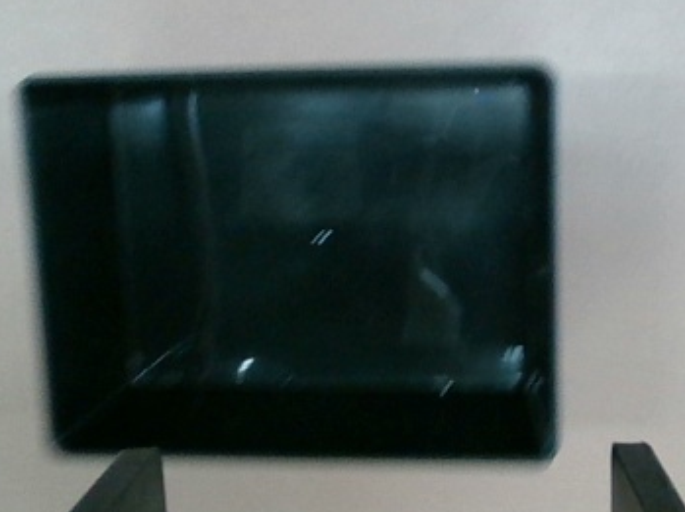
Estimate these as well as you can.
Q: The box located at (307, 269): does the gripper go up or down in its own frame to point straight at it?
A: The gripper should go down.
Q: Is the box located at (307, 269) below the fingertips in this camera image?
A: No.
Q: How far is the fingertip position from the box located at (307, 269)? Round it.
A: Looks like 39 centimeters.
